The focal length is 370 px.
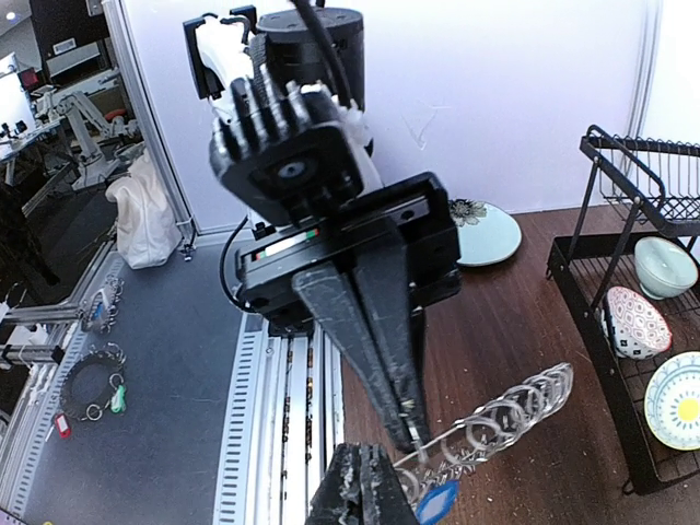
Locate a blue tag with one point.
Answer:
(436, 504)

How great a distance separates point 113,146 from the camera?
1.07 metres

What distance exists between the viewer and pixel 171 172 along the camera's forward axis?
26.37 inches

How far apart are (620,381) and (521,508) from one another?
0.18 meters

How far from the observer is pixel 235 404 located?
455 millimetres

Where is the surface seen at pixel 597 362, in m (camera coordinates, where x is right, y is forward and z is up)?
(0.322, 0.407, -0.137)

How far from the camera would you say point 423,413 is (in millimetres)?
123

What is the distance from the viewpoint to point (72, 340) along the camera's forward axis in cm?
56.2

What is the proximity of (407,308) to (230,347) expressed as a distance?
0.46 metres

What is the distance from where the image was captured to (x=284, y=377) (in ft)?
1.59

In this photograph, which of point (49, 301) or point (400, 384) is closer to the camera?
point (400, 384)

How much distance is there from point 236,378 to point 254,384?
0.03 meters

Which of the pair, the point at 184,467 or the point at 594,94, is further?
the point at 594,94

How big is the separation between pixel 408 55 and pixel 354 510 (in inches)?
26.28

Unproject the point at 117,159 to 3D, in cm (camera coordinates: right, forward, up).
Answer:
(-83.6, 109.3, 35.2)

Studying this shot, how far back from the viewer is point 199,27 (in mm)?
350

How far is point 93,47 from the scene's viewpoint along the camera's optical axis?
329.7 cm

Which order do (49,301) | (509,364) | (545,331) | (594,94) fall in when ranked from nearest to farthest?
(509,364) → (545,331) → (594,94) → (49,301)
